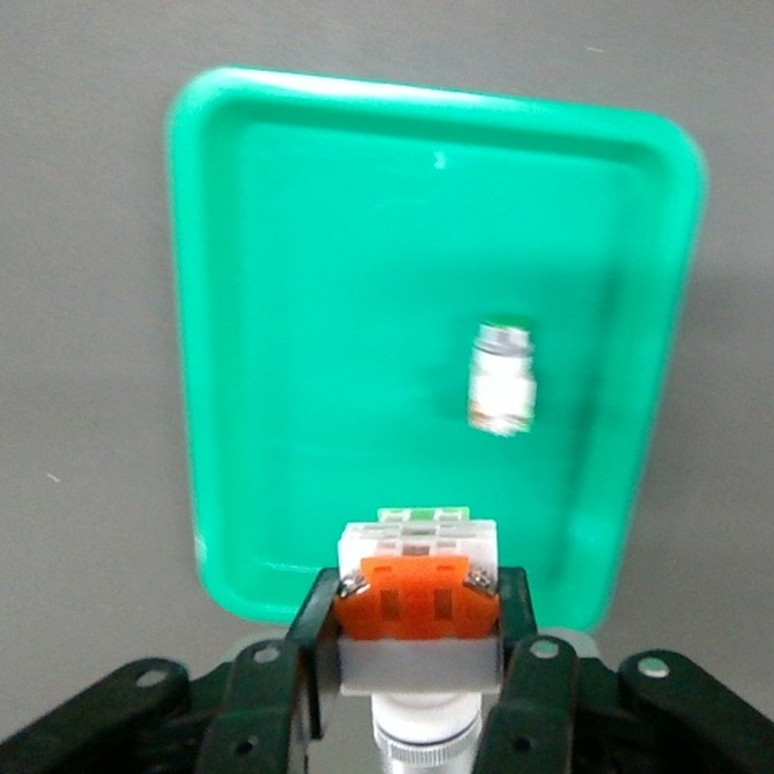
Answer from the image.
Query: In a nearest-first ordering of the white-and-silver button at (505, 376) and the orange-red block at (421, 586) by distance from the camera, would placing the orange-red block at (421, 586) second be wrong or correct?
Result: Wrong.
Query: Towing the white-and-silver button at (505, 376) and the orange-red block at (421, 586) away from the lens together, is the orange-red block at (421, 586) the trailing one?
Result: Yes.
